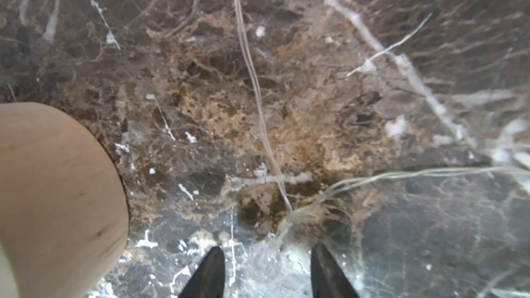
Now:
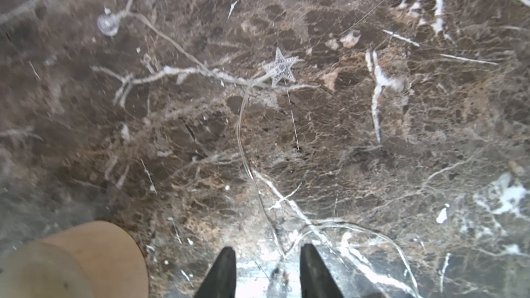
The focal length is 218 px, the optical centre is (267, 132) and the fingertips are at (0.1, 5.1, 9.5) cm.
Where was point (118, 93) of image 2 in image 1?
out of view
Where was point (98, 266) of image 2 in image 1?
[1, 167]
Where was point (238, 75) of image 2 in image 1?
out of view
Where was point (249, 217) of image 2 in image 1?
[304, 93]
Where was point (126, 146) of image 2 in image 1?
out of view
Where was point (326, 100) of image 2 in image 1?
out of view
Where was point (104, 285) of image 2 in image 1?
[14, 204]
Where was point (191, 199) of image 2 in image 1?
[187, 58]
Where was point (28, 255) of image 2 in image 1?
out of view
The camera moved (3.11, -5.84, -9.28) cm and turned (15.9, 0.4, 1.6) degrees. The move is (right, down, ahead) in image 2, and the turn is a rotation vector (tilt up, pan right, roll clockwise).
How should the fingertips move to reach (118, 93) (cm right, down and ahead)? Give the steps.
In image 1: out of view, so can't triangulate
Depth ≈ 21.7 cm
Right of the camera ≈ -14.8 cm
Down from the camera ≈ -3.6 cm
Offset = (right, down, depth) - fingertips = (-14.8, -3.6, 21.7) - (0.1, 5.1, 9.5) = (-14.9, -8.7, 12.2) cm
Between the fingers? no
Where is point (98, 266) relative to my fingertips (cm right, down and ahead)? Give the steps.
In image 1: (1, 167)
Lens distortion: small
Corrected for the turn = (1, 167) rotated by (-15.9, -0.4, -1.6) degrees = (-27, 243)
Disparity in x = -27 - 98 = -125 px
Pixels from centre = -27 - 267 = -294 px
Depth = (focal length · move right - pixels from centre · move ahead) / disparity = (218 · 3.11 - (-294) · (-9.28)) / (-125) = (677.98 - 2728.32) / (-125) = -2050.34 / (-125) = 16.4 cm
Right of the camera ≈ -12.8 cm
Down from the camera ≈ 9.4 cm
Offset = (right, down, depth) - fingertips = (-12.8, 9.4, 16.4) - (0.1, 5.1, 9.5) = (-12.9, 4.3, 6.9) cm
Between the fingers? no
